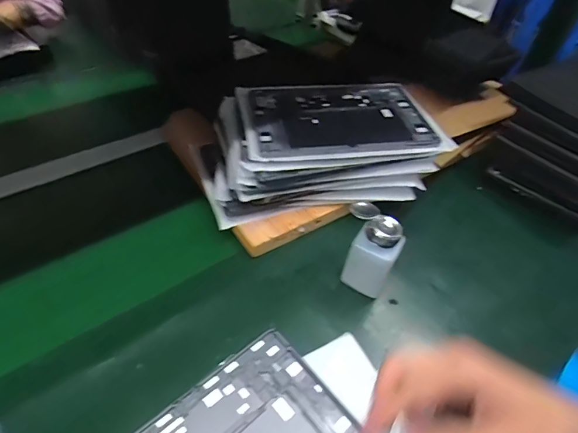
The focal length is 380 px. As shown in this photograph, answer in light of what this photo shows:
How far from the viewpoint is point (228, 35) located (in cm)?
98.3

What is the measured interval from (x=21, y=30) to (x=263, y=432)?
1.054 meters

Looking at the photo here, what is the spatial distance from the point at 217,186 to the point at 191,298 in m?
0.169

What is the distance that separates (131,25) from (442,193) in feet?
2.613

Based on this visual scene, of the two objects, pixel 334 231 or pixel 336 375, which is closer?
pixel 336 375

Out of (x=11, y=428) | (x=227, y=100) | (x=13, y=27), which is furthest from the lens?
(x=13, y=27)

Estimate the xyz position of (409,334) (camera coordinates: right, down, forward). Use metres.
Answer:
(0.144, 0.142, 0.455)

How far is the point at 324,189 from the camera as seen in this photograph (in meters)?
0.533

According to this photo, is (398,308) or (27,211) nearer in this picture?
(398,308)

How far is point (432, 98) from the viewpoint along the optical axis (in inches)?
29.13

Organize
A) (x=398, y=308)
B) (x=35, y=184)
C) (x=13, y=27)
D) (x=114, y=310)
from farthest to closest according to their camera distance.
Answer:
(x=13, y=27)
(x=35, y=184)
(x=114, y=310)
(x=398, y=308)

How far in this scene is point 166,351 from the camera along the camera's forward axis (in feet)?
1.409

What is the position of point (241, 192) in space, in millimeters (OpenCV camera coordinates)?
(-63, -32, 505)

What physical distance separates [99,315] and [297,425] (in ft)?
1.062

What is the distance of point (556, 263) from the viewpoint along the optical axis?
85.0 cm

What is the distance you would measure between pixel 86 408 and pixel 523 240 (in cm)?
85.6

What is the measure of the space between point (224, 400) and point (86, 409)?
139 mm

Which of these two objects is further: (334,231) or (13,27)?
(13,27)

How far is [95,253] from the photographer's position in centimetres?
55.0

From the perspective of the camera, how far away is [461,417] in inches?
9.38

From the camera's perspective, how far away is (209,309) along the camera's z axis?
45.1 cm

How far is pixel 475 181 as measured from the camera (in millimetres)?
725

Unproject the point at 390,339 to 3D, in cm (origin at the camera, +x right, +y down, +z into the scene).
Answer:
(12.0, 14.6, 45.1)
